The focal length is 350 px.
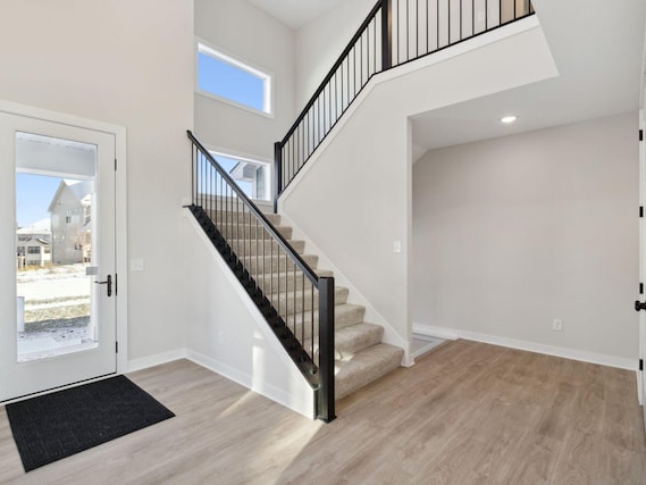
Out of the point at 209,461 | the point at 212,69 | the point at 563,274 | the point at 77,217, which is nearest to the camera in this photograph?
the point at 209,461

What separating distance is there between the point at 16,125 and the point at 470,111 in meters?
4.12

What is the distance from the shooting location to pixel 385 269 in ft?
13.0

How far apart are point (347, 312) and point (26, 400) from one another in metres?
2.96

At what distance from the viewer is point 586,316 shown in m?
3.93

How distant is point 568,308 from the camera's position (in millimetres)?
4043

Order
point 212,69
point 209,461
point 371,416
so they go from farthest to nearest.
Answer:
point 212,69, point 371,416, point 209,461

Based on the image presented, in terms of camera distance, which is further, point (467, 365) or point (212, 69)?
point (212, 69)

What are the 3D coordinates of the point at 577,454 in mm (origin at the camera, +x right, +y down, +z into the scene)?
(1622, 1354, 2272)

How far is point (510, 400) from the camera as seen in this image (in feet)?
9.89

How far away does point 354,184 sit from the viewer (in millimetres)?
4238

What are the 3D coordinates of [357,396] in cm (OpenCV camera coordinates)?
(29, 133, 306)

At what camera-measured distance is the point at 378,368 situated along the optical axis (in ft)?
11.2

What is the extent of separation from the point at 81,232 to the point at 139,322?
3.48 feet

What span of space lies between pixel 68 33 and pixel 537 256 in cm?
540

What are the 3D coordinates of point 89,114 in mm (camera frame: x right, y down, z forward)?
(-2226, -1221, 3349)

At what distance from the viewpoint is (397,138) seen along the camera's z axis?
3.83 m

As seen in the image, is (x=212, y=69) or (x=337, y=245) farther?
(x=212, y=69)

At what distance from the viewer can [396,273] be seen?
3.85 meters

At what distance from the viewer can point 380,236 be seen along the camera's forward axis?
398 centimetres

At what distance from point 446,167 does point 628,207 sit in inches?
80.3

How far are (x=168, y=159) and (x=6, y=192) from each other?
1461mm
